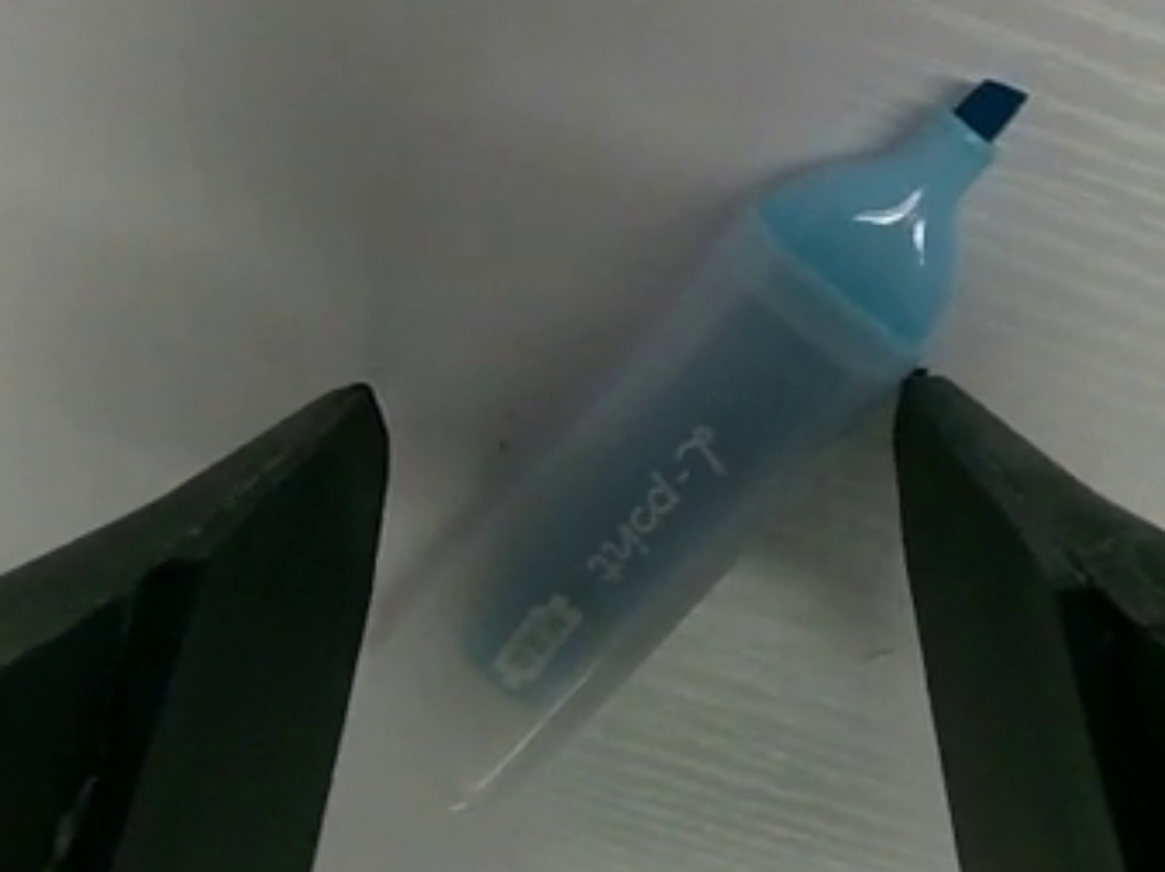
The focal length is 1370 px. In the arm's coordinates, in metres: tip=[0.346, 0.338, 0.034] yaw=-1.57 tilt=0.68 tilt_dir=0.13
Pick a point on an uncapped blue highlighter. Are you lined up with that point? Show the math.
Uncapped blue highlighter: at (735, 436)
Spot straight below the gripper: (639, 408)
Gap right in the image ~ 0.010 m
Gap up in the image ~ -0.003 m
Image right, in the arm's axes = (cos(yaw), sin(yaw)) = (cos(-1.57), sin(-1.57)) = (0.001, -1.000)
Image up, in the arm's axes = (-sin(yaw), cos(yaw)) = (1.000, 0.001)
Move = gap right * image right + gap up * image up = 0.010 * (0.001, -1.000) + (-0.003) * (1.000, 0.001) = (-0.003, -0.010) m
New position = tip + move = (0.346, 0.338) + (-0.003, -0.010) = (0.343, 0.328) m
Length of the move = sqrt((-0.003)**2 + (-0.010)**2) = 0.010 m
Lined up (within 0.02 m)? 0.010 < 0.02, so yes
